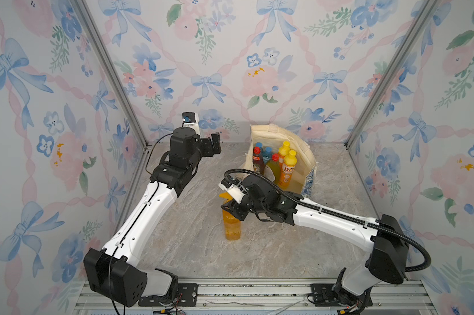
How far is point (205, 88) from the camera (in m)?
1.012
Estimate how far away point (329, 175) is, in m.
1.101
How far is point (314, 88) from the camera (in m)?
1.010
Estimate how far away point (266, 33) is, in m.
0.839
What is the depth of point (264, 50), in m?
0.886
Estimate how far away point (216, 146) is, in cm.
67.6
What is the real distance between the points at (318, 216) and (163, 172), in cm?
39.2
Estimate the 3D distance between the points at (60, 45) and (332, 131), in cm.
124.0
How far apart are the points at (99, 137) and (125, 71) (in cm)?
31.3
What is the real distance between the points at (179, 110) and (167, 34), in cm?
35.1
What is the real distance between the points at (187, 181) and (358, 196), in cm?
85.6
